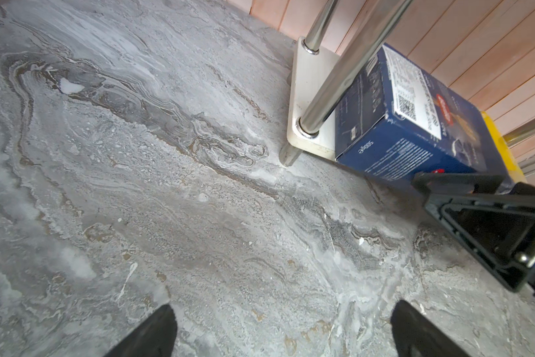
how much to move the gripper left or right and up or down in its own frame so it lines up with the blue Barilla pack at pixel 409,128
right by 115 mm, up by 41 mm
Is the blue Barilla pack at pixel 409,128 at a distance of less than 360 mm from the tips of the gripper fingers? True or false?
true
